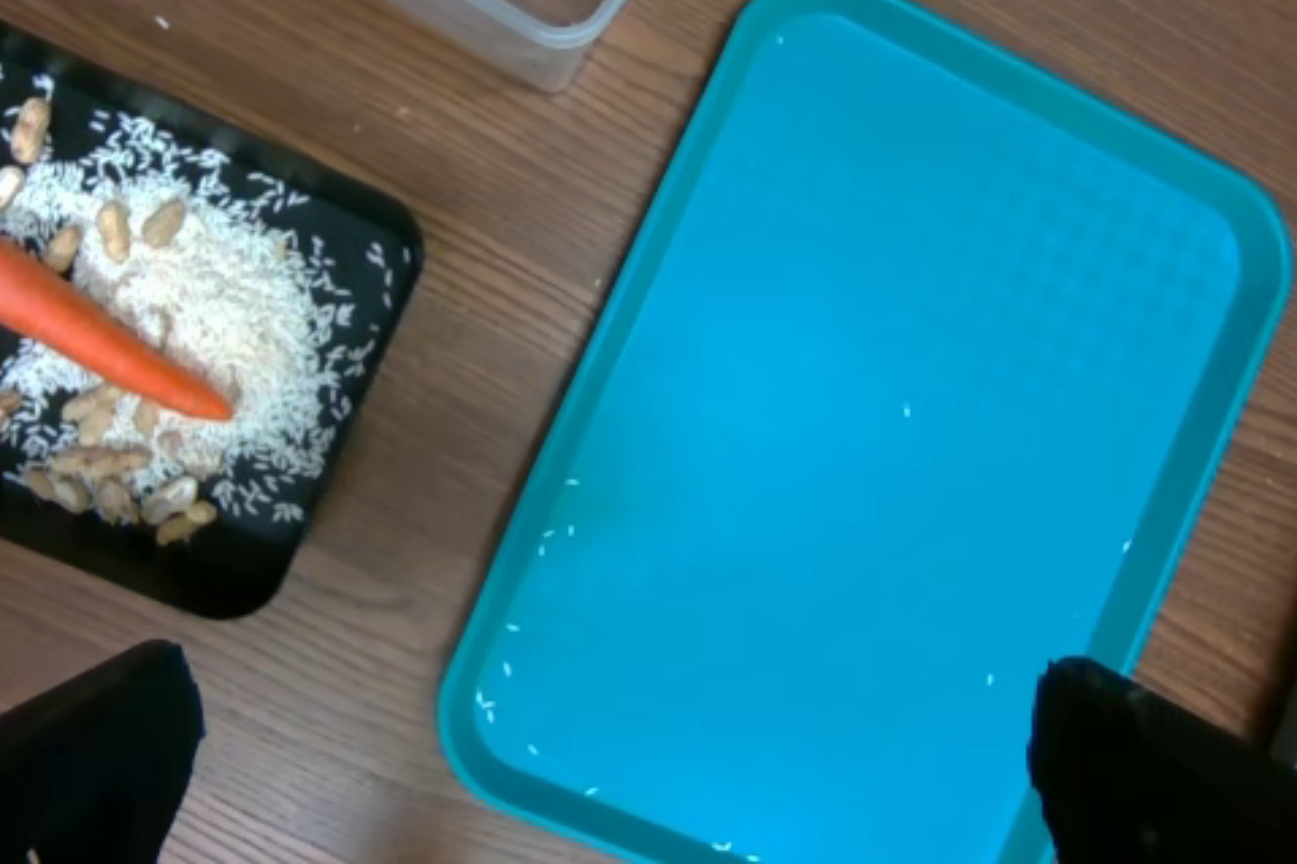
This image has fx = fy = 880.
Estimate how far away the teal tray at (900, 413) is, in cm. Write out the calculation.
Physical span ≈ 30.1 cm
Edge pixels: (588, 352), (1153, 606)
Span in the image = √((1153 − 588)² + (606 − 352)²) = 619 px
Depth = focal length × physical span ÷ span in the image = 880 × 30.1 ÷ 619 = 42.8 cm
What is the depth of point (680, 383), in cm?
41.1
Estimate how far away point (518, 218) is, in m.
0.41
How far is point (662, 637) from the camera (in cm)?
41.1
